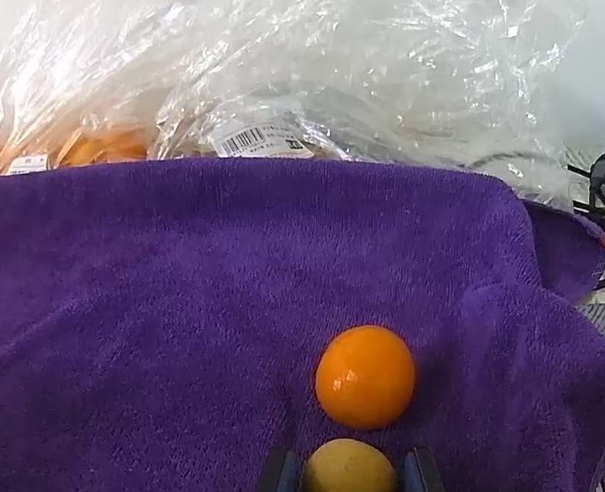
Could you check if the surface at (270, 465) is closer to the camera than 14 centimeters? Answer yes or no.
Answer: Yes.
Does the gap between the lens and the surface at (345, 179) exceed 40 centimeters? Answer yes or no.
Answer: No.
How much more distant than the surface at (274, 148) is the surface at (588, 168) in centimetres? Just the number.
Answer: 5.2
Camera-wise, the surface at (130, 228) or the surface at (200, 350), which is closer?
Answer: surface at (200, 350)
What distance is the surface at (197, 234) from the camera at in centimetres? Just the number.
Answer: 23.8
